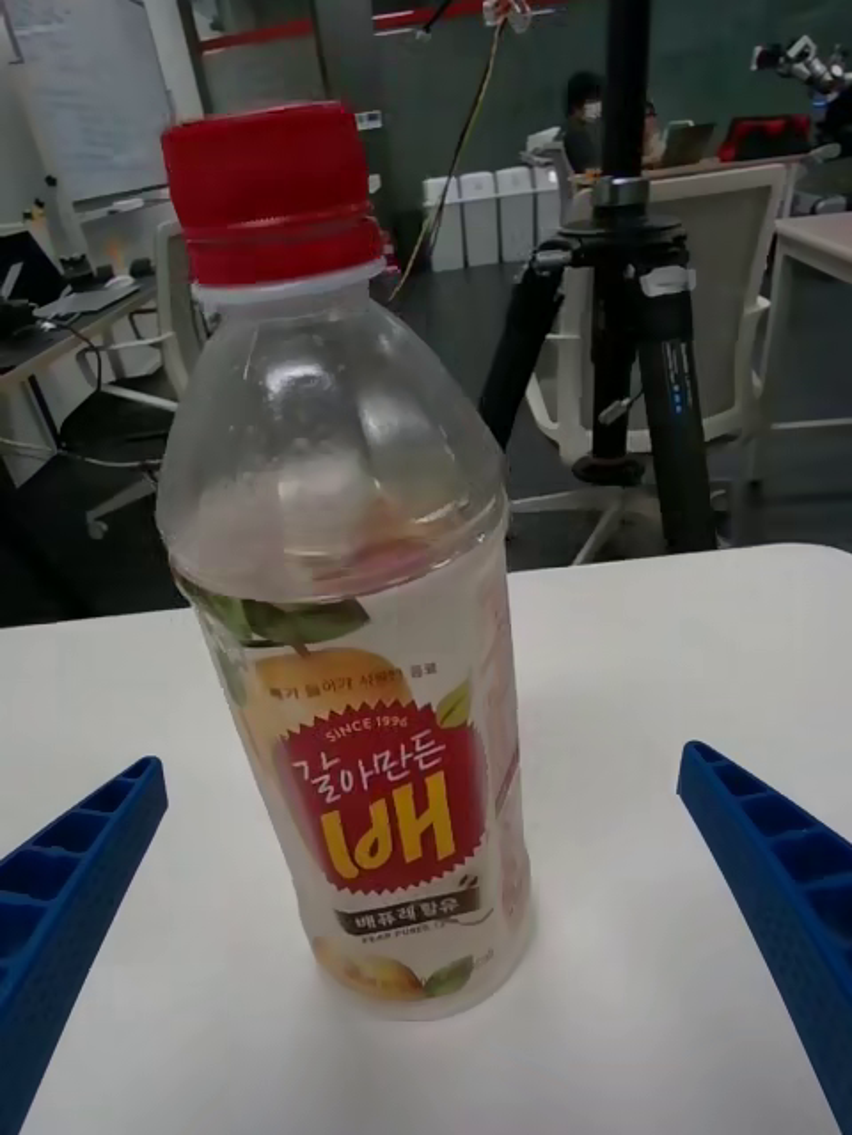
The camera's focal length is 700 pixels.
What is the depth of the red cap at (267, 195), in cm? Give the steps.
Actual span ≈ 2.9 cm
Endpoints: (176, 211), (366, 178)
Apparent span = sqrt((366 - 176)^2 + (211 - 178)^2) = 193 px
Distance from the camera = focal length * actual span / apparent span = 700 * 2.9 / 193 = 10.5 cm
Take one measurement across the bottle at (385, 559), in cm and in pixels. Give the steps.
Actual span ≈ 6.1 cm
Endpoints: (174, 572), (503, 552)
Apparent span = sqrt((503 - 174)^2 + (572 - 552)^2) = 330 px
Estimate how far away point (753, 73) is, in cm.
456.1
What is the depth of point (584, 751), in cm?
26.0
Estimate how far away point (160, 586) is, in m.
2.044
